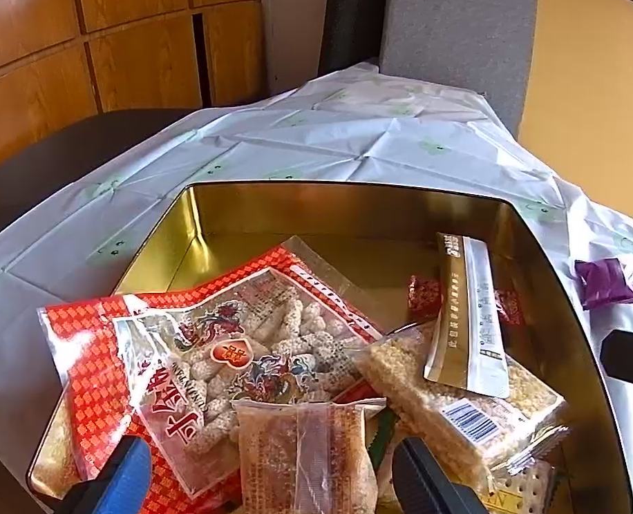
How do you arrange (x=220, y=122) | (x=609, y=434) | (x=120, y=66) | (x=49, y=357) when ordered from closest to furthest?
(x=609, y=434)
(x=49, y=357)
(x=220, y=122)
(x=120, y=66)

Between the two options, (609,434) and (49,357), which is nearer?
(609,434)

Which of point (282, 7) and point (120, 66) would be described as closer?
point (120, 66)

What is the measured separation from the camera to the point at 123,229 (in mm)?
392

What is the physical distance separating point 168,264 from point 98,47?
77.9cm

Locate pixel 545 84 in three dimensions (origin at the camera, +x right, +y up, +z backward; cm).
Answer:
(54.9, 43.1, -85.3)

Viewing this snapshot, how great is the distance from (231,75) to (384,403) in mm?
1301

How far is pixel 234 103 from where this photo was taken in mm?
1333

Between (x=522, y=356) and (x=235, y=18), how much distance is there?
1325mm

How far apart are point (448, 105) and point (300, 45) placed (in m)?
0.84

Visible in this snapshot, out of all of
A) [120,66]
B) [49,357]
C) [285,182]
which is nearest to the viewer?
[49,357]

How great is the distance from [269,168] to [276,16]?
1155 mm

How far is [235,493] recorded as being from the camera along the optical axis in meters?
0.18

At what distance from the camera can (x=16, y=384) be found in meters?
0.24

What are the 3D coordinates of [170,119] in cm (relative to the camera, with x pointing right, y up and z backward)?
(-24.4, 24.7, -68.0)

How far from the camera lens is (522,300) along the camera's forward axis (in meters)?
0.29

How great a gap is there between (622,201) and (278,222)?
0.94 m

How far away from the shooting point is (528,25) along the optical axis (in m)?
0.82

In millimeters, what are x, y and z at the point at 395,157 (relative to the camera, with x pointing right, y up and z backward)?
(98, 123, -507)

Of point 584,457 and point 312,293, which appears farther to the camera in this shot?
point 312,293

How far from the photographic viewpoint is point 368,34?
107.7 cm

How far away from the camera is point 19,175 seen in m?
0.55

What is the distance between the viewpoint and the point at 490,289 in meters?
0.26
